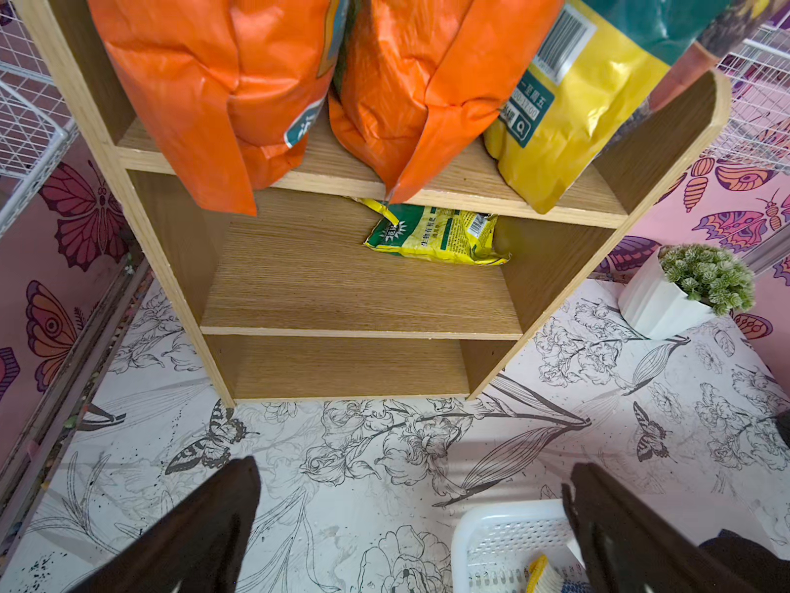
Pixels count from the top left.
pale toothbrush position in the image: Not in frame.
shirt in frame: Nope.
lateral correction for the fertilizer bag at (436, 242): Right.
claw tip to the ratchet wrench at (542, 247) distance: No ratchet wrench visible.
